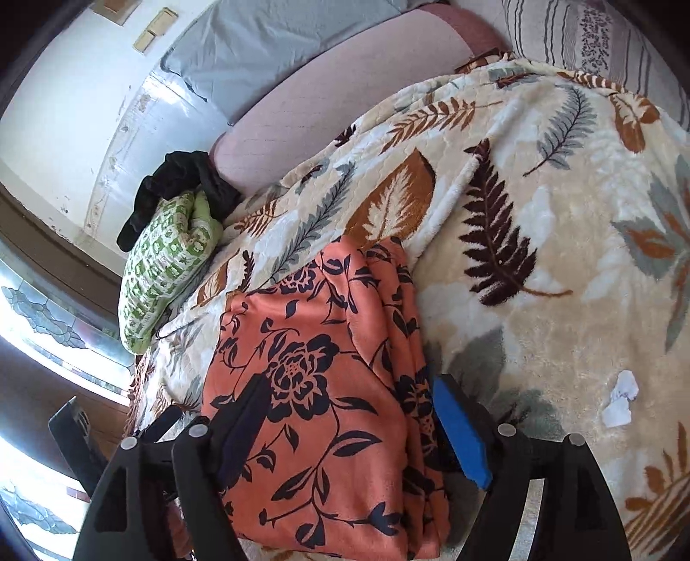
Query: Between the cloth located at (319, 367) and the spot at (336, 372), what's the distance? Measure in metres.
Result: 0.015 m.
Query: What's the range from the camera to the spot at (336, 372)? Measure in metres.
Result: 0.165 m.
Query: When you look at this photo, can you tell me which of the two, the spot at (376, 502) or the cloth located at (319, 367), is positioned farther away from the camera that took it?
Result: The cloth located at (319, 367).
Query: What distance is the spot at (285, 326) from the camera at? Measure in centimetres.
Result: 23.6 cm.
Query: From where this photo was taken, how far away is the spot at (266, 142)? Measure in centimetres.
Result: 47.3 cm.
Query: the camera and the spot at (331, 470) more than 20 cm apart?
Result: No.
